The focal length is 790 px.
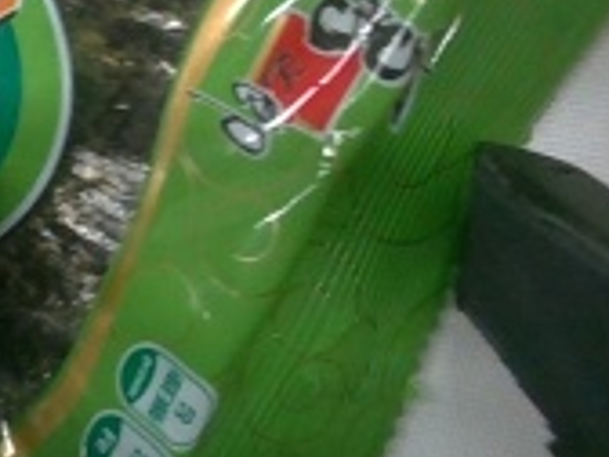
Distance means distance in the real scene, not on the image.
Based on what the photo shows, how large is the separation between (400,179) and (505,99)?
14 mm

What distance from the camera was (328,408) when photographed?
9.8 cm

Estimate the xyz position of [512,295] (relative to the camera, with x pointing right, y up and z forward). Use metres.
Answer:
(0.020, -0.006, 0.085)

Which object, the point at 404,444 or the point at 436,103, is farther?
the point at 404,444

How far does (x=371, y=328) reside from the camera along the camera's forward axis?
0.323ft

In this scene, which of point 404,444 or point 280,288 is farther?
point 404,444

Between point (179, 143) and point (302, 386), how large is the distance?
0.104 feet

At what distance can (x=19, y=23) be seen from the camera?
0.295 ft

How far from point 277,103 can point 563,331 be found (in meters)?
0.04

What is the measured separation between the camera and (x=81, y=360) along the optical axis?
0.09m

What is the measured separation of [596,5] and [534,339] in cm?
4.1

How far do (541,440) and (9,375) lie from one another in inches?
2.70

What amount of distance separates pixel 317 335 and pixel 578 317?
29 mm

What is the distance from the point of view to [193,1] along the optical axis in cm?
8.8

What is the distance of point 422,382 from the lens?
0.367 feet

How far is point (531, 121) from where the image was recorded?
0.329ft

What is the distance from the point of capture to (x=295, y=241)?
0.09 m

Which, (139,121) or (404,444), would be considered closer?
(139,121)

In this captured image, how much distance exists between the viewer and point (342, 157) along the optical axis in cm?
8.8

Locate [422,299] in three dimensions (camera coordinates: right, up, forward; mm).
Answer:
(12, -8, 94)

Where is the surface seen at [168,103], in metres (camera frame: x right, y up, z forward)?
(-0.016, 0.015, 0.090)
